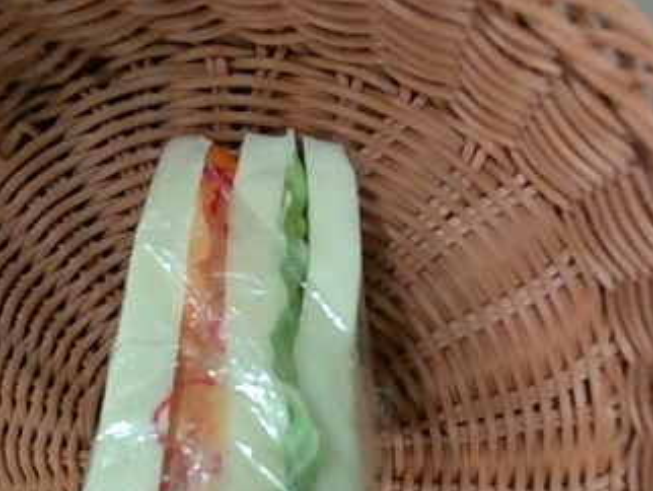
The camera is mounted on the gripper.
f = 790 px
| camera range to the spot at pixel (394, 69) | 7.7 inches. |
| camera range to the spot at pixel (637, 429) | 7.7 inches. |
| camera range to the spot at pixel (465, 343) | 8.1 inches. |
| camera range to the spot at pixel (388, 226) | 8.1 inches. |
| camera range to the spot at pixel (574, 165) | 6.9 inches. |
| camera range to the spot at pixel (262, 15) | 7.7 inches. |
